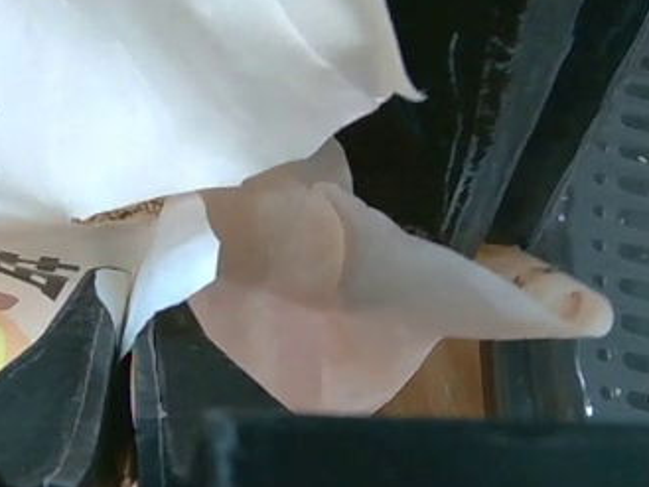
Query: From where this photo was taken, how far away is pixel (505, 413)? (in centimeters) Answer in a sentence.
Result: I'd estimate 24.9cm.
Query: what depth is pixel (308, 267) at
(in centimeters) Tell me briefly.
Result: Roughly 12.8cm.
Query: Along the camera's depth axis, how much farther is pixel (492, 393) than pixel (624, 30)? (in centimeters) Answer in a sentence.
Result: Pixel (492, 393) is 13.2cm farther back.
